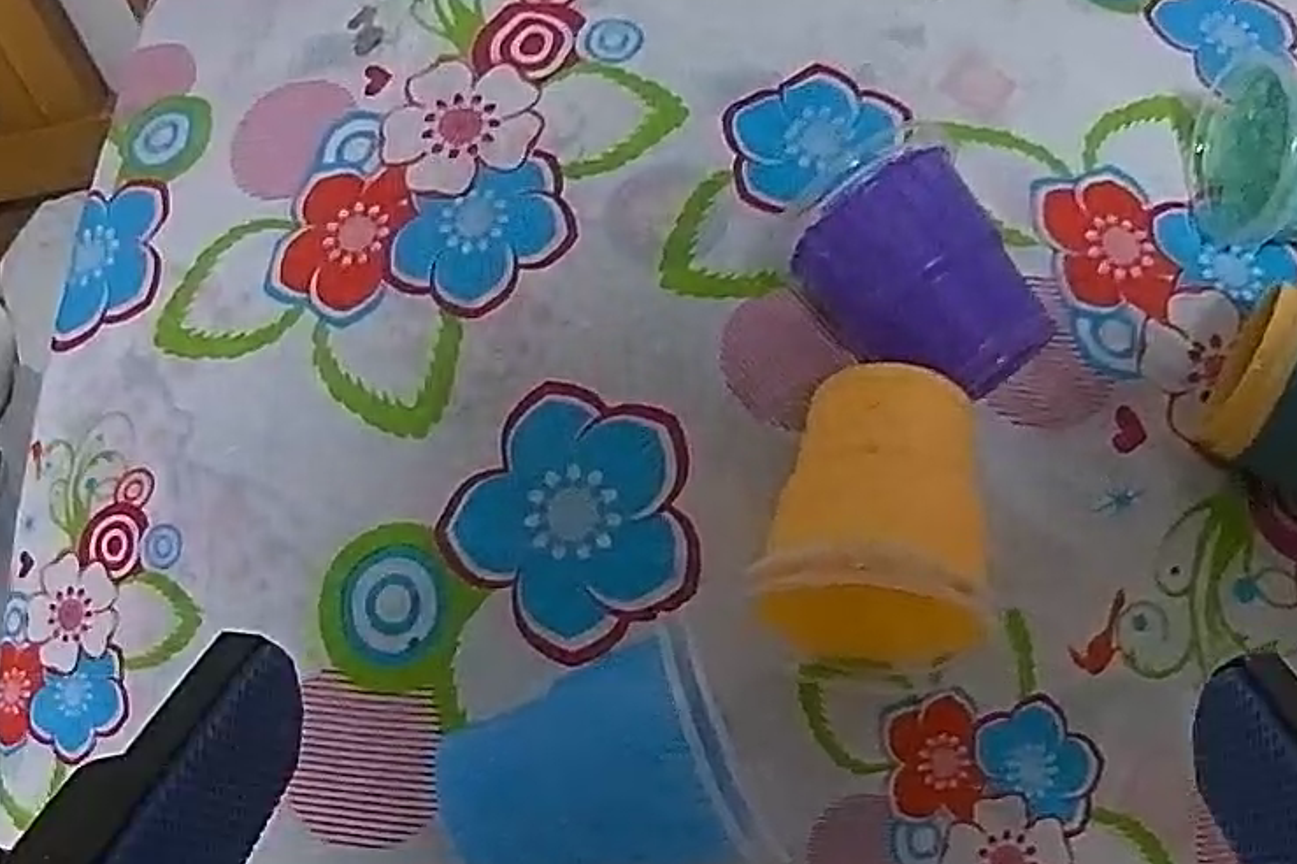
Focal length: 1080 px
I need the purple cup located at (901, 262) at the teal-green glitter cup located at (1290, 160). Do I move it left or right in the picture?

Right

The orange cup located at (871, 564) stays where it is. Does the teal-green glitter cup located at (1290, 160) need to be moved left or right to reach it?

Left

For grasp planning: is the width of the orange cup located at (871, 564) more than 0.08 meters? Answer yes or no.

No

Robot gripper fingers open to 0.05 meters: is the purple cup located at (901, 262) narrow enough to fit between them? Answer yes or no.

No

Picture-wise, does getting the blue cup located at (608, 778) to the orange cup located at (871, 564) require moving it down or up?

Up

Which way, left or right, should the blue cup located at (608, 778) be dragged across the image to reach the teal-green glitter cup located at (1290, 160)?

Right

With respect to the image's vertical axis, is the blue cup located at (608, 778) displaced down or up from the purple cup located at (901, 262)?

Down

